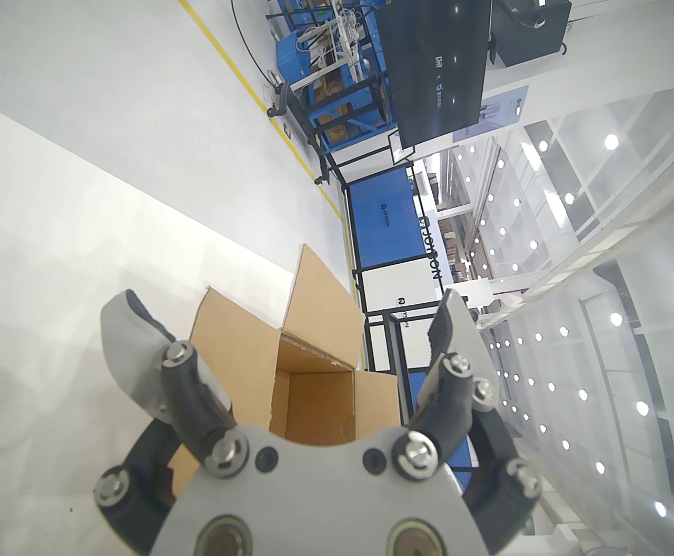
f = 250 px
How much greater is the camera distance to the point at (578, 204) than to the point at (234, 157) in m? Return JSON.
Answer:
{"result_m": 1.76}
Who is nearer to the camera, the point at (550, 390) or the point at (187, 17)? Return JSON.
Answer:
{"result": "point at (187, 17)"}
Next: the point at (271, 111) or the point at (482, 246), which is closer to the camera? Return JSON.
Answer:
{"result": "point at (271, 111)"}
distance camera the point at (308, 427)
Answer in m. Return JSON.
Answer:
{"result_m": 0.39}
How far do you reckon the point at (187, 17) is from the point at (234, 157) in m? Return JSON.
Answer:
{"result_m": 0.89}
